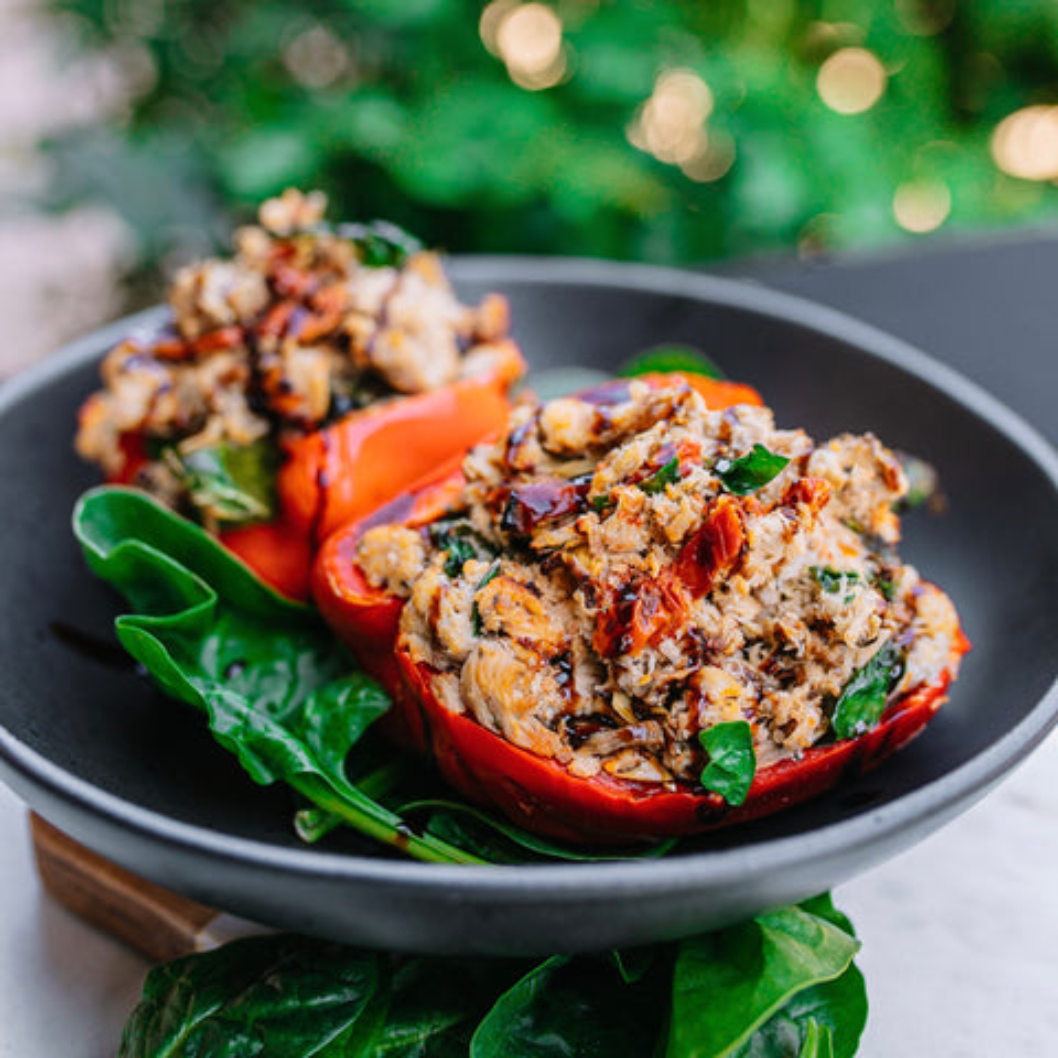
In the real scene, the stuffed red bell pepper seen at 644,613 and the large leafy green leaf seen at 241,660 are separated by three inches, point to point.
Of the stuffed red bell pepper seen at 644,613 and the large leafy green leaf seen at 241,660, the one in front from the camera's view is the stuffed red bell pepper.
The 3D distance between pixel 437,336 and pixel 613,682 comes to three inches.
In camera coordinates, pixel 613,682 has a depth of ten inches.
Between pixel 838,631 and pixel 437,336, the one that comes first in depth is pixel 838,631.
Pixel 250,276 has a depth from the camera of thirteen inches.
